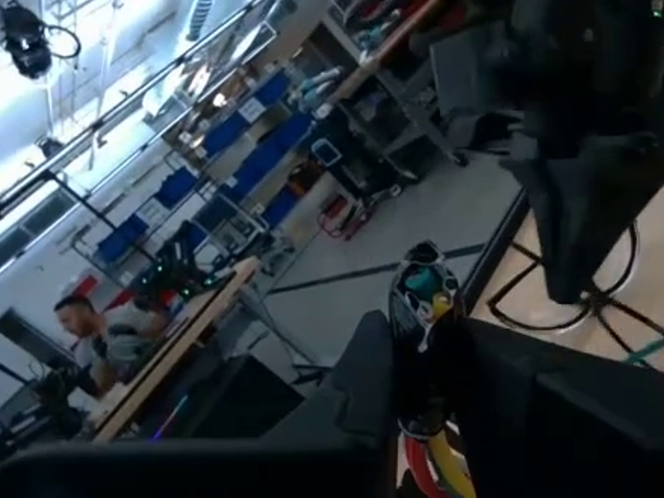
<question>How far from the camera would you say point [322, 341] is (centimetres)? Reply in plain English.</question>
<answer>The distance between the lens and point [322, 341] is 309.5 centimetres.</answer>
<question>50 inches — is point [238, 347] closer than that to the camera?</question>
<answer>No</answer>
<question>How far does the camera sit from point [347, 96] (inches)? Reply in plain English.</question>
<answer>The camera is separated from point [347, 96] by 152.9 inches.</answer>
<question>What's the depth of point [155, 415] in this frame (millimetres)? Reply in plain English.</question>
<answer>The distance from the camera to point [155, 415] is 2454 millimetres.</answer>
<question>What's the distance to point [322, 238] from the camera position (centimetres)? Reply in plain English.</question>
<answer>Point [322, 238] sits 497.9 centimetres from the camera.</answer>
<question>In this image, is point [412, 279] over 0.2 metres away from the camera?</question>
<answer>No</answer>
